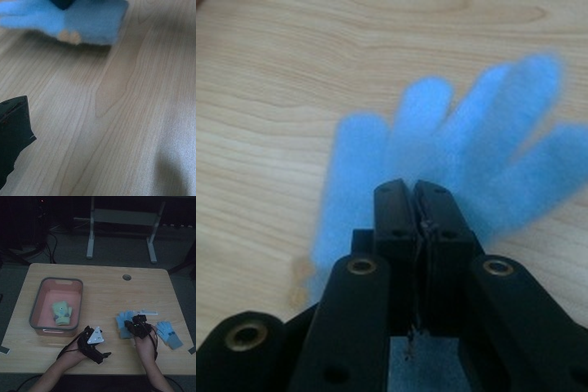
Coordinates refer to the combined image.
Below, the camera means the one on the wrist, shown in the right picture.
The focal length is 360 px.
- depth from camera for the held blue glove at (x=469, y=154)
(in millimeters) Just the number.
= 160
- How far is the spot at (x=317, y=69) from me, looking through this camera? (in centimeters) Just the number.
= 19.7
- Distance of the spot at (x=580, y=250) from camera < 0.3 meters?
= yes
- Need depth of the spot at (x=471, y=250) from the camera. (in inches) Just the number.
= 3.1
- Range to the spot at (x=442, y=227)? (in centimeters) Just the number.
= 8.2
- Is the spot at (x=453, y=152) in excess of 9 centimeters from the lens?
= yes
